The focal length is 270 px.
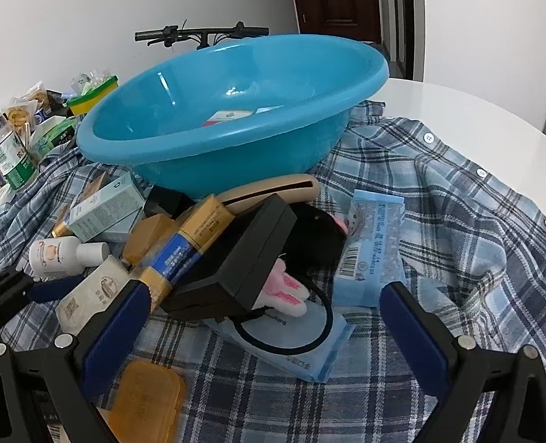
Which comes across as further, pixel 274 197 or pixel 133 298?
pixel 274 197

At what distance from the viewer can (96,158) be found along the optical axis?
171mm

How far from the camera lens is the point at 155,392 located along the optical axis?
0.433 ft

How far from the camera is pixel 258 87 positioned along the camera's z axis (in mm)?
386

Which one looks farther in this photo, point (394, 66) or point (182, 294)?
point (394, 66)

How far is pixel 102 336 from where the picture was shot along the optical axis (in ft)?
0.224

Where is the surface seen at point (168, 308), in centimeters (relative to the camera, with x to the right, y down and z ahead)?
(-5.8, 5.0, 14.1)

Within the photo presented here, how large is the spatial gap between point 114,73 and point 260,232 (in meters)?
1.099

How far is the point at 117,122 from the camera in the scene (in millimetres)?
283

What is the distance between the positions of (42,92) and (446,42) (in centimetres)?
174.8

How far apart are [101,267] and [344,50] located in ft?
1.139

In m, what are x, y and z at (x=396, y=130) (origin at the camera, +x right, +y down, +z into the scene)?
(0.147, -0.105, 0.288)

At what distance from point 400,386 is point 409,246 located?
108 millimetres

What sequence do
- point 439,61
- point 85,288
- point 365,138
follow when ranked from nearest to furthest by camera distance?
point 85,288 < point 365,138 < point 439,61

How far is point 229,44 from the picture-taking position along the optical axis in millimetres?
373

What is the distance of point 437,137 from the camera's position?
0.270 m

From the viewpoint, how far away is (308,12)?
122.42 inches

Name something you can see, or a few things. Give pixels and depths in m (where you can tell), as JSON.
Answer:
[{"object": "white table", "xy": [487, 120], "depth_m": 0.300}, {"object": "blue wipes pack", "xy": [312, 364], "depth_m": 0.128}, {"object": "black box", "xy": [247, 258], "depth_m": 0.122}, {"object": "bunny hair tie", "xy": [287, 294]}, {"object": "water bottle", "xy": [2, 147]}, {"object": "bicycle handlebar", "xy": [202, 32], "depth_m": 0.763}]
